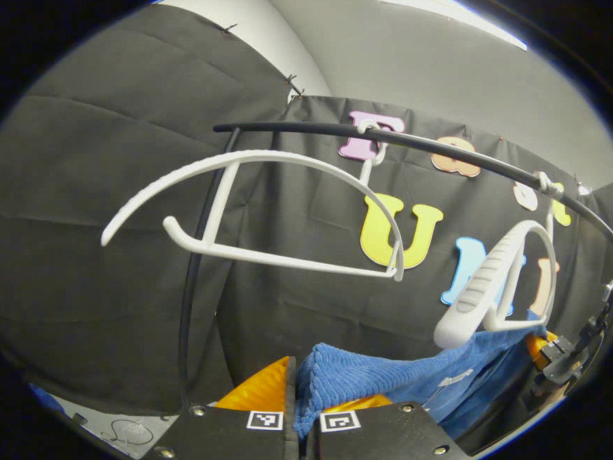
**Measured from the camera, is the surface at (275, 298) farther than the surface at (279, 84)?**
no

**Measure how far the surface at (360, 310) and the surface at (358, 119) are from each other.**
102.1 cm

**How far back from the lens is the surface at (358, 119)?**
101.0 cm

**Roughly how much farther back than the surface at (360, 310) is the surface at (420, 116)?**
15.1 cm

**Please estimate how far the surface at (420, 116) lies from the surface at (445, 163).**
35.0 cm

**The surface at (279, 84) from the surface at (275, 298), distance?**
131.2 cm

